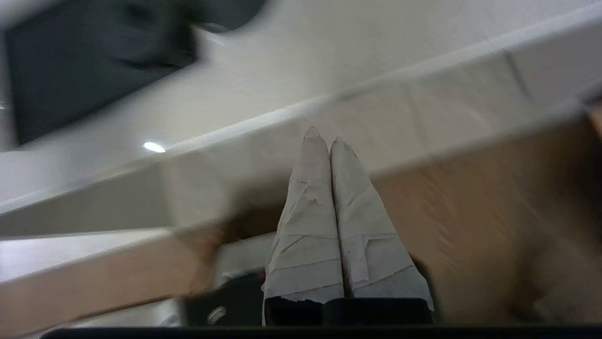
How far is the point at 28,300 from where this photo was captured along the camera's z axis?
56.23 inches

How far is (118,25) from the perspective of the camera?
43.9 cm

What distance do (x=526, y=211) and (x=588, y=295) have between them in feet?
0.995

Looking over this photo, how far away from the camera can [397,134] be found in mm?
1165

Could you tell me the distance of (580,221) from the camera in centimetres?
98.0

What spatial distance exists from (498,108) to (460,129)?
0.140m

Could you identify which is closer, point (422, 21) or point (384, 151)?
point (422, 21)

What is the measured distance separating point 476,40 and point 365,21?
138 mm

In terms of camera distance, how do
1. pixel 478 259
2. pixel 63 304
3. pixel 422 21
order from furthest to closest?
1. pixel 63 304
2. pixel 478 259
3. pixel 422 21

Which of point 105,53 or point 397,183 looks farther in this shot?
point 397,183

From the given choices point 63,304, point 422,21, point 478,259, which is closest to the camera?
point 422,21

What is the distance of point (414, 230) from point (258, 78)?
0.898 m

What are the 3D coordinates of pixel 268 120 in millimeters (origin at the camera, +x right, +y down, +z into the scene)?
(-45, -66, 397)

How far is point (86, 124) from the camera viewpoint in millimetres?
451

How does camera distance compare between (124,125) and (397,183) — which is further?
(397,183)

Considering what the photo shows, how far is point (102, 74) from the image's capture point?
45.7 cm

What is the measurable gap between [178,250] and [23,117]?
90.1 cm

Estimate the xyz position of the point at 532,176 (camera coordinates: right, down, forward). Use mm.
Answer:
(782, 16, 1017)

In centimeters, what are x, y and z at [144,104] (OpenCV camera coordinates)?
(-22.9, -9.7, 43.6)

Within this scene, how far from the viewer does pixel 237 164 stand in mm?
1272

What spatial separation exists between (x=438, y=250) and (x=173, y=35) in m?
1.042

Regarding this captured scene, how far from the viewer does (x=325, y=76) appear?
1.285 ft

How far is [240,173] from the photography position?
1264 mm
